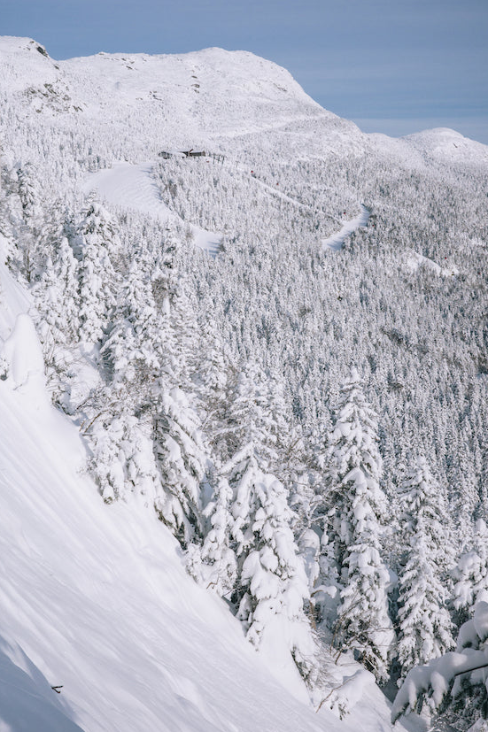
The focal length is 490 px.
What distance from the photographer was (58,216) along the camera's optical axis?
42.5m

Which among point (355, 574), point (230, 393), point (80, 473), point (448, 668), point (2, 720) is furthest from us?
point (230, 393)

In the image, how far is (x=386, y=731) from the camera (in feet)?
58.7

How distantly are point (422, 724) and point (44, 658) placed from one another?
22.1 m

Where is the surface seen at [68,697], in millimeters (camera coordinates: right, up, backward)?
(-1511, -2829, -4331)

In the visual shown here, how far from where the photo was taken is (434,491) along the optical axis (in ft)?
75.8

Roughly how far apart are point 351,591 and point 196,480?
769cm

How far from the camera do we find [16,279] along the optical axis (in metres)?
26.5

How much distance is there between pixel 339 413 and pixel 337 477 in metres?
2.53

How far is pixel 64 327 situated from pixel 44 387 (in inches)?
613

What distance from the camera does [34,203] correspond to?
146 feet

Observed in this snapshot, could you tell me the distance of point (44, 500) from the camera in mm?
10114

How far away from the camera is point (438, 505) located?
75.7 ft

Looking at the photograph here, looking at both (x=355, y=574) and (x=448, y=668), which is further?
(x=355, y=574)

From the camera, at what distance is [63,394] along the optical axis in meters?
19.4

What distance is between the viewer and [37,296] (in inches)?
1019

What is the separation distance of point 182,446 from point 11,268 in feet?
55.5

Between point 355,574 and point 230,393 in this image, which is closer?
point 355,574

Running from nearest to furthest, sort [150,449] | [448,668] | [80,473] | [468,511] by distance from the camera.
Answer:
[448,668] < [80,473] < [150,449] < [468,511]

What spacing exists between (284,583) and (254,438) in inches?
181

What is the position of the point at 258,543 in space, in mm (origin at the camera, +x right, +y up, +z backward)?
(430, -5711, -16203)

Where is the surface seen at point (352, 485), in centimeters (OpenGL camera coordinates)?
(425, -469, -1986)

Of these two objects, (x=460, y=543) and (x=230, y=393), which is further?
(x=460, y=543)
